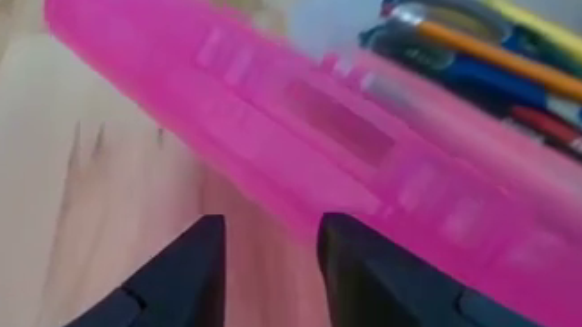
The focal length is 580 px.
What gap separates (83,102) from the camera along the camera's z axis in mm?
257

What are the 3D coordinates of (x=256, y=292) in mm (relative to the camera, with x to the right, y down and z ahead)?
(-13, 44, 202)

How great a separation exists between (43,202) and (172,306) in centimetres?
16.7

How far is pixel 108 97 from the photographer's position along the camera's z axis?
263 millimetres

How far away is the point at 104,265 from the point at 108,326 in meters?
0.14

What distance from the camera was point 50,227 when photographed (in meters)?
0.21

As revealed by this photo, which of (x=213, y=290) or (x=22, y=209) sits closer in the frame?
(x=213, y=290)

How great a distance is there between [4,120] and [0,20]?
0.09 meters

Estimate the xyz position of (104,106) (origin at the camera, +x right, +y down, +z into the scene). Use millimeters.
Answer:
(-86, -26, 258)

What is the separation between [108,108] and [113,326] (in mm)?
209

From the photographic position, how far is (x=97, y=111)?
0.835ft

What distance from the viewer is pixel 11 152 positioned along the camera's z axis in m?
0.23

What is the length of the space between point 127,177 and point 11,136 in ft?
0.18

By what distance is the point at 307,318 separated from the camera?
198mm

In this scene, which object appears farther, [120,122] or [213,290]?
[120,122]

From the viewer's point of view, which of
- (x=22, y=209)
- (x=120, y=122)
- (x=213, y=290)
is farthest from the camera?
(x=120, y=122)

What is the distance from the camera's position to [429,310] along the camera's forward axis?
0.07m

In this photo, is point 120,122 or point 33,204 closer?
point 33,204

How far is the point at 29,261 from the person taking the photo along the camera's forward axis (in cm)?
19.6

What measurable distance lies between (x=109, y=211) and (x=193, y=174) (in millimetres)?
38

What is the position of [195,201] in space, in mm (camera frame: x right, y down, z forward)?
(-38, 15, 226)

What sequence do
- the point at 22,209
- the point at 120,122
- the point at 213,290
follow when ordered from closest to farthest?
the point at 213,290 → the point at 22,209 → the point at 120,122

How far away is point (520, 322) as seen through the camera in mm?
69
